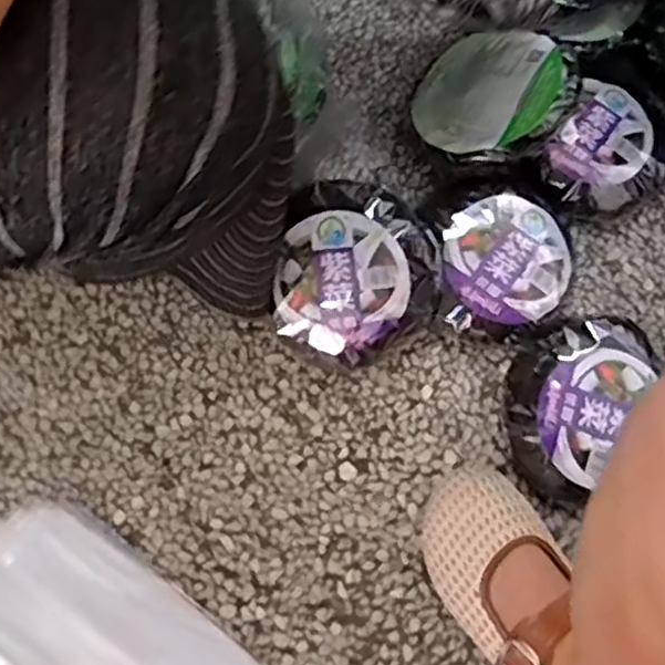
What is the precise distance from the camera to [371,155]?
0.753 m

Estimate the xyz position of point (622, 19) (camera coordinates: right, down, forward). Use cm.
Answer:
(29.7, -31.9, 71.6)

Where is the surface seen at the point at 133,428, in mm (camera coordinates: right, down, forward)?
(-175, 82, 705)

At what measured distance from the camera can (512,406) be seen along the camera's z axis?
67.4 centimetres

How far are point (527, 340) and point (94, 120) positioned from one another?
0.500 metres

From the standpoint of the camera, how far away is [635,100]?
71.5 cm

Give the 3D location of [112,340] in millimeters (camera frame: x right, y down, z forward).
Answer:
(-201, 4, 720)

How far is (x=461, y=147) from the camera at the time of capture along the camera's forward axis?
0.679 meters

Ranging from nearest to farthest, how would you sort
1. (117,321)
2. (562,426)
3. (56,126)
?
(56,126) < (562,426) < (117,321)

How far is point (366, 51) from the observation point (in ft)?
2.558

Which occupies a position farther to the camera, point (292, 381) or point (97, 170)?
point (292, 381)

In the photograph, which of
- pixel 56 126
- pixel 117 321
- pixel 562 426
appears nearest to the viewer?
pixel 56 126

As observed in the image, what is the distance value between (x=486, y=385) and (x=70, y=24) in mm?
528

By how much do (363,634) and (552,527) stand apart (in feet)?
0.611

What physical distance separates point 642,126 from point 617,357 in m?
0.233

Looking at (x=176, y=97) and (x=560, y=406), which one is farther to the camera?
(x=560, y=406)

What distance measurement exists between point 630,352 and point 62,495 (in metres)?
0.511

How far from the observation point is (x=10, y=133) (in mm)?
282

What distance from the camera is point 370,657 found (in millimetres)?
667

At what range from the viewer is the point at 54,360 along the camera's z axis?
71.8cm

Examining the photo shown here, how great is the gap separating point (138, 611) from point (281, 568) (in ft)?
0.394

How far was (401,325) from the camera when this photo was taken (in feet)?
2.147
